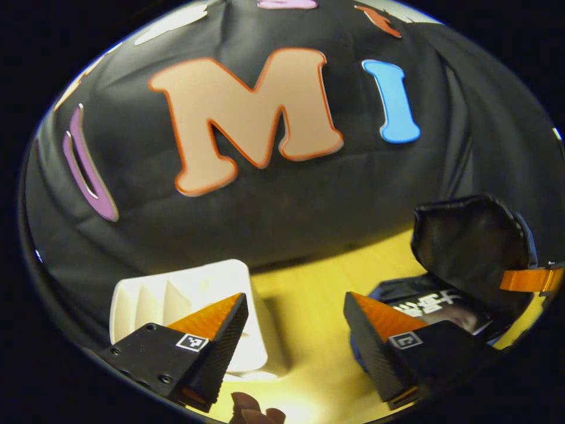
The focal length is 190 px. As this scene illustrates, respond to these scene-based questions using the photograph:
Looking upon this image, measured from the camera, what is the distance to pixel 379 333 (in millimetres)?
71

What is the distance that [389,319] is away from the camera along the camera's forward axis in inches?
3.26

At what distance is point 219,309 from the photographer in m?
0.11

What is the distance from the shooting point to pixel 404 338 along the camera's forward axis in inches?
2.20

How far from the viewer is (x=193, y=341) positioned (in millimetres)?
61

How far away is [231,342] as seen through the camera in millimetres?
87

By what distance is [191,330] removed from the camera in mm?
78

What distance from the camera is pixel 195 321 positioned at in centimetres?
8.8
